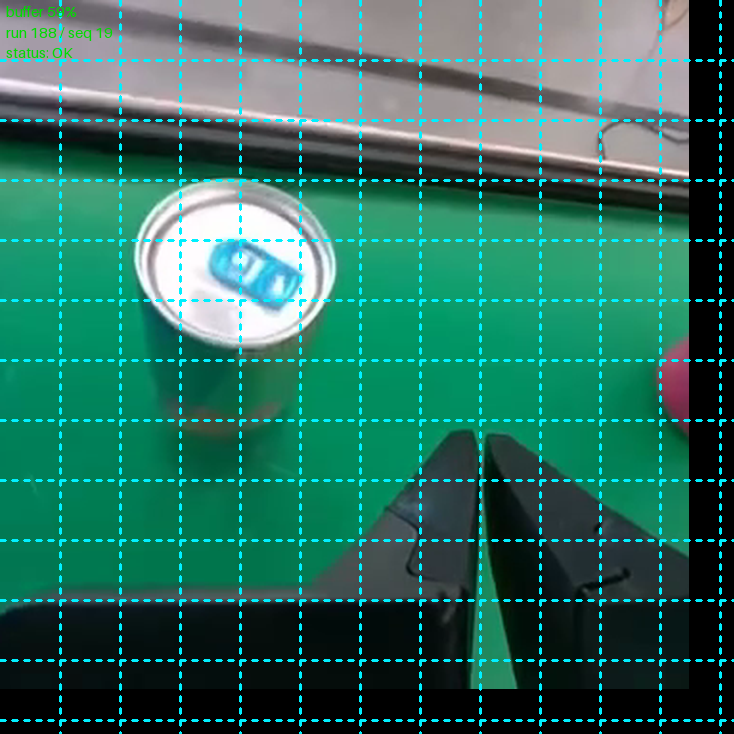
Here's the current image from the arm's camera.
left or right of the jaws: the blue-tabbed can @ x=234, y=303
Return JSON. {"answer": "left"}
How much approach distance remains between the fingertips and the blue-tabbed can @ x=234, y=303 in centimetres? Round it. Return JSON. {"answer_cm": 6}
